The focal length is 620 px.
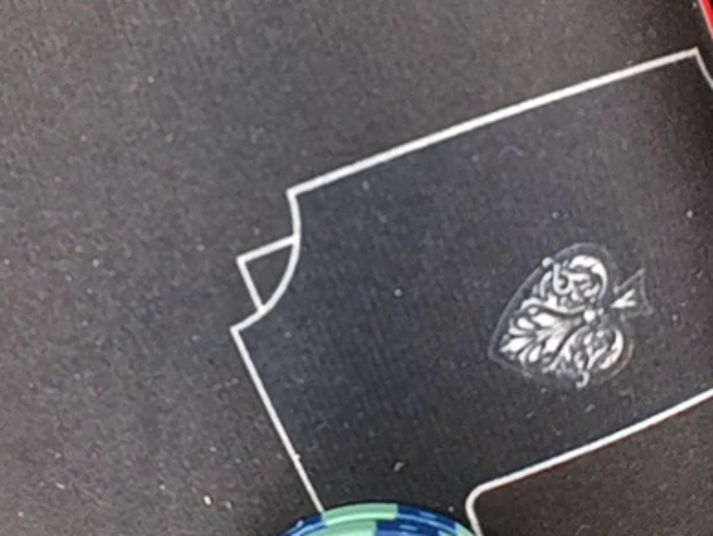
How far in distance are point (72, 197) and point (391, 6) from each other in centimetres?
4.8

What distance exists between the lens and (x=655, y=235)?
0.078 meters

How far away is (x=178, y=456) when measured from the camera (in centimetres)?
8.6

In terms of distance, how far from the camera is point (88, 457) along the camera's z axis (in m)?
0.087

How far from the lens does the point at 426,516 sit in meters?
0.087

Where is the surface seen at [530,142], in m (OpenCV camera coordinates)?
(0.022, -0.016, 0.076)

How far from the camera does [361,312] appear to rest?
8.1cm

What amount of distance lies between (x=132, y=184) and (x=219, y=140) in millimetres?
13

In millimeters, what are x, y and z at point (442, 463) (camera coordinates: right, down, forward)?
(12, 28, 86)

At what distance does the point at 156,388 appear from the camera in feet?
0.275

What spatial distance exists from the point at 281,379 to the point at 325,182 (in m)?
0.027

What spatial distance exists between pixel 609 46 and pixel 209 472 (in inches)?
3.20

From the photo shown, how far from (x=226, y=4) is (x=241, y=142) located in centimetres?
1.8

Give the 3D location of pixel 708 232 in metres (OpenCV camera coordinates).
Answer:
(0.050, -0.005, 0.078)

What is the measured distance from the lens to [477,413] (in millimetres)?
84

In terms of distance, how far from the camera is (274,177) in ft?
0.253

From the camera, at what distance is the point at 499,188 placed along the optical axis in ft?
0.253

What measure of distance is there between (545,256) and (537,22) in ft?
0.099
